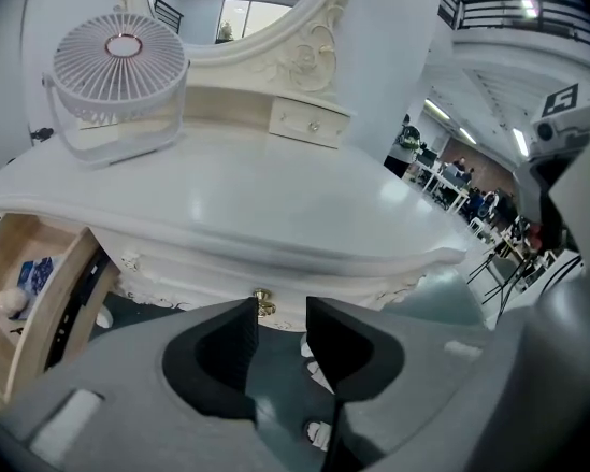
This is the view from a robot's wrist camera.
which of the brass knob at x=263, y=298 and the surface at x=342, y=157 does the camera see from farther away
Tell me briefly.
The surface at x=342, y=157 is more distant.
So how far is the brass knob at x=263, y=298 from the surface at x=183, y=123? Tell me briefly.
Around 0.389 m, point to point.
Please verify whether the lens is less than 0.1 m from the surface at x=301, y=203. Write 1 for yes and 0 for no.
0
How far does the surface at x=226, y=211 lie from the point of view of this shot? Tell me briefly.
Looks like 0.117 m.
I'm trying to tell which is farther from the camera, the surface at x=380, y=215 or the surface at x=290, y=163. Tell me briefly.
The surface at x=290, y=163, it's more distant.
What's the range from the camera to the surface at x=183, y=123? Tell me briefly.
I'd estimate 0.260 m.
